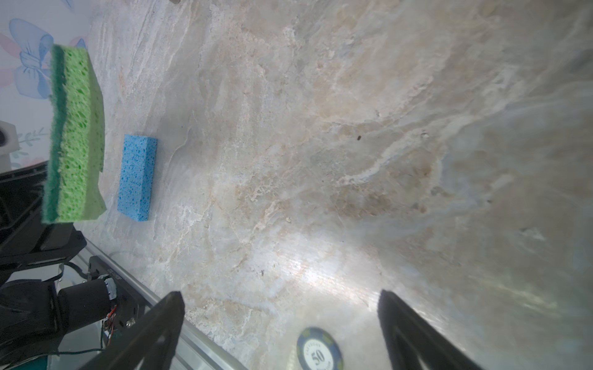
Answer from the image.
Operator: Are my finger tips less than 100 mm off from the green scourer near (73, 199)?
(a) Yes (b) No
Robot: (b)
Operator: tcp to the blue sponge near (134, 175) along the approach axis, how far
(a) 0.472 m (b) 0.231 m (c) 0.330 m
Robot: (b)
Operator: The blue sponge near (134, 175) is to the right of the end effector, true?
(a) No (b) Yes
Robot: (a)
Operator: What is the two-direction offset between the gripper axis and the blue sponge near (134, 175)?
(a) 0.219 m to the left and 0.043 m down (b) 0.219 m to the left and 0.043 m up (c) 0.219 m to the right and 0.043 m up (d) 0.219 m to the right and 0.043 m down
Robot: (a)
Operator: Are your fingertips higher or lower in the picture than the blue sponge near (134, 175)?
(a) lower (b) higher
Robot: (a)
